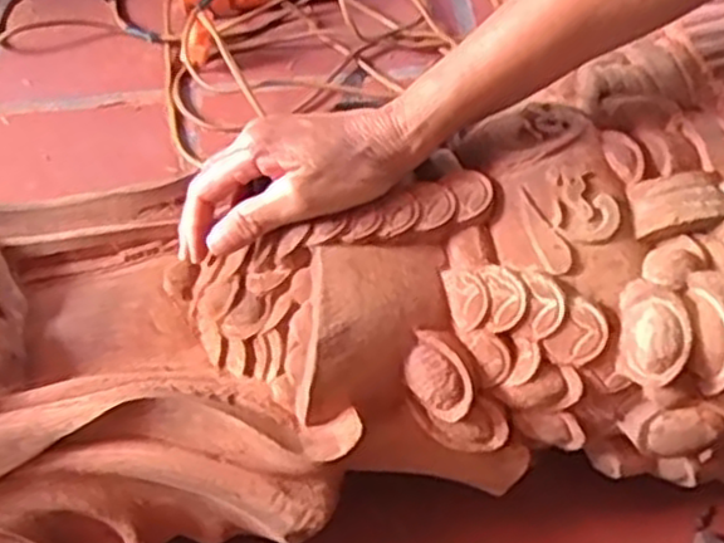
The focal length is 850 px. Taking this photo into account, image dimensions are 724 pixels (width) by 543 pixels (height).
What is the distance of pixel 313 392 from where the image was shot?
0.449 metres

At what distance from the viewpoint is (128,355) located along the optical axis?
487 millimetres

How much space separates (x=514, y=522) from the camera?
0.584 meters

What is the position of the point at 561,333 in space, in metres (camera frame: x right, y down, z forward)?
(0.102, 0.033, 0.458)

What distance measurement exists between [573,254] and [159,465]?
24.8 cm

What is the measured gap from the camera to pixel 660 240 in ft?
1.546

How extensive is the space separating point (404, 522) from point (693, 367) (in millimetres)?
221

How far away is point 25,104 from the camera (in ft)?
2.780

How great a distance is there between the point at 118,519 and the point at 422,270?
22.0 centimetres

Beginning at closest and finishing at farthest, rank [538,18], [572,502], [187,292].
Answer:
[538,18] < [187,292] < [572,502]

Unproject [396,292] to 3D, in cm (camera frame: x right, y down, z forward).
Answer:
(1.7, 1.1, 46.3)

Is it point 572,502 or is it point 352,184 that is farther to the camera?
point 572,502

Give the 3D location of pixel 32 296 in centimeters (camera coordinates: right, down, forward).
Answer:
(-21.3, 1.6, 52.5)

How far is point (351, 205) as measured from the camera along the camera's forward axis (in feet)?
1.534

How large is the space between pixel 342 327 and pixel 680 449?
193 mm

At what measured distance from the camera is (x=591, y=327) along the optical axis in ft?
1.492

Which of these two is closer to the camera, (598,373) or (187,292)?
(598,373)

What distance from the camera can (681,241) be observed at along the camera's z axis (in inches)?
18.45

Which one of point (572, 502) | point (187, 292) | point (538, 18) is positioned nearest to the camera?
point (538, 18)

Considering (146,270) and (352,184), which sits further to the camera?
(146,270)

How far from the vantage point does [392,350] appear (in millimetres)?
465

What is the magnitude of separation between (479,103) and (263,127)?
117 millimetres

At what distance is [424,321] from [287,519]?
0.434 feet
